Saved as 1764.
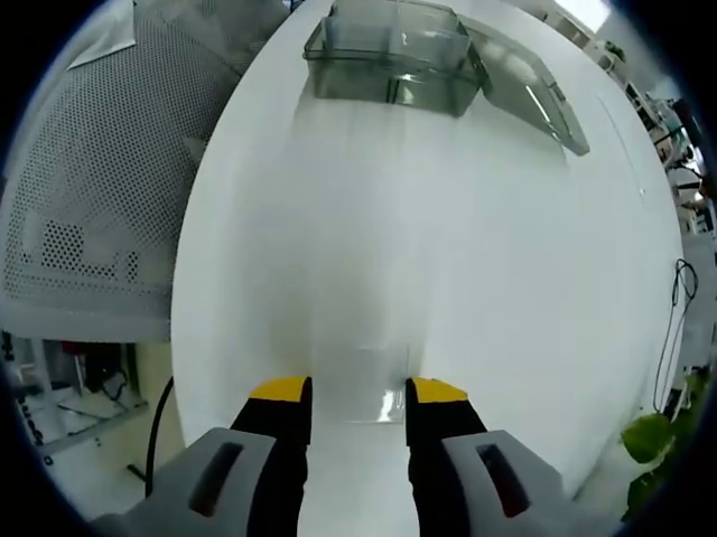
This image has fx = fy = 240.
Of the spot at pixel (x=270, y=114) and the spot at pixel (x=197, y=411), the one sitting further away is the spot at pixel (x=270, y=114).
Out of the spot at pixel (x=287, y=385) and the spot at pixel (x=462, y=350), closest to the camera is the spot at pixel (x=287, y=385).
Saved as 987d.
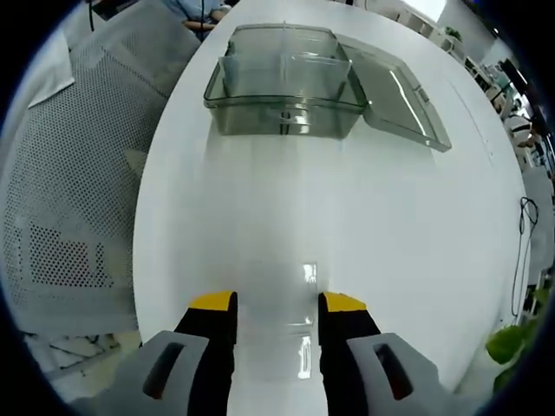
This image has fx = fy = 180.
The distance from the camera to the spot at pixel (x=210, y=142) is 0.144 m.
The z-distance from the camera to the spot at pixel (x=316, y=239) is 0.128 m.
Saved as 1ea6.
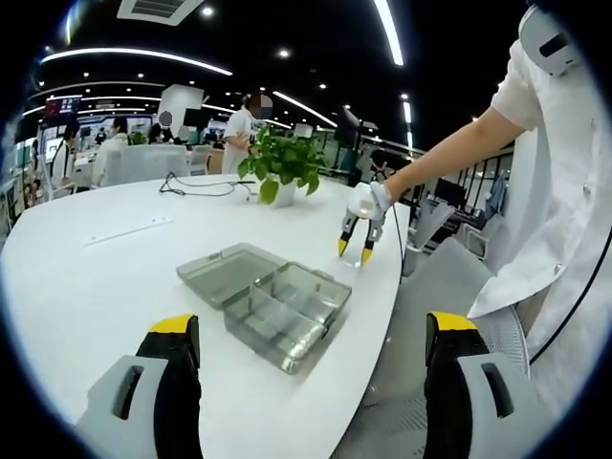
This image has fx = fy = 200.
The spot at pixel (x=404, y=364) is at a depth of 0.199 m.
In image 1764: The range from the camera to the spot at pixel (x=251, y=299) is 0.123 m.
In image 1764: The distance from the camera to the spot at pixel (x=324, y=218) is 0.128 m.
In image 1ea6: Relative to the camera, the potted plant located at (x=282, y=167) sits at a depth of 0.705 m.
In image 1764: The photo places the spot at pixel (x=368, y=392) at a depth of 0.119 m.
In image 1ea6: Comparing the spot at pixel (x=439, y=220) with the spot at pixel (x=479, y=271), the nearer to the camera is the spot at pixel (x=479, y=271).
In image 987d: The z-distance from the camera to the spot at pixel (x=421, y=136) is 0.118 m.
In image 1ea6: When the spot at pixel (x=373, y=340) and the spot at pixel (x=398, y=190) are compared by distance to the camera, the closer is the spot at pixel (x=373, y=340).
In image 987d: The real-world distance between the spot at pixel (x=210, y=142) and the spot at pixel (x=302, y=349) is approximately 0.185 m.
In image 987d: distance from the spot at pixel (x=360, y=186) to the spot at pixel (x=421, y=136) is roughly 0.082 m
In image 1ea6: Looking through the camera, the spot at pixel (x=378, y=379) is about 0.195 m away.
